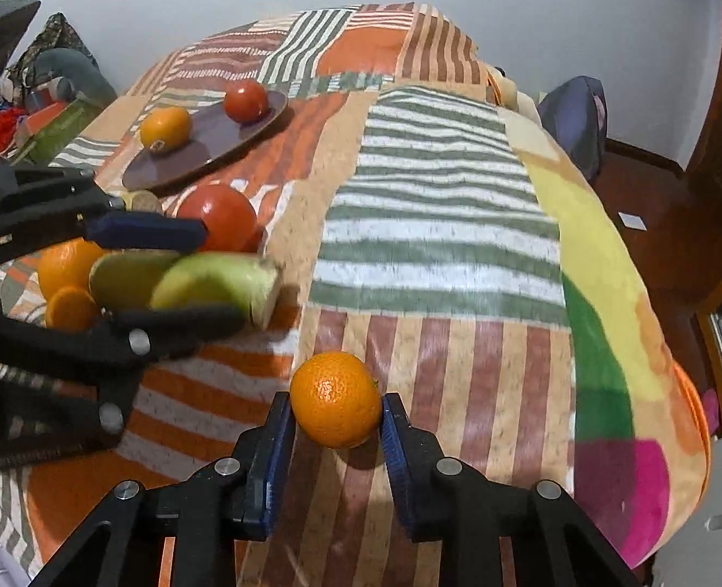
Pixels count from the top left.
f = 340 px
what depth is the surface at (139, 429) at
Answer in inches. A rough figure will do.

Approx. 4 in

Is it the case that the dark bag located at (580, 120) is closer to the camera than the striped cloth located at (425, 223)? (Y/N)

N

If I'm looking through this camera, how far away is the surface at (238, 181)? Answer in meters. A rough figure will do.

Approx. 0.22 m

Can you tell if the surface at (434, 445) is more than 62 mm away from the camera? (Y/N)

Y

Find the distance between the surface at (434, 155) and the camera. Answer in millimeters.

Approx. 234 mm

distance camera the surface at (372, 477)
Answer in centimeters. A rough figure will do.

Approx. 12 cm

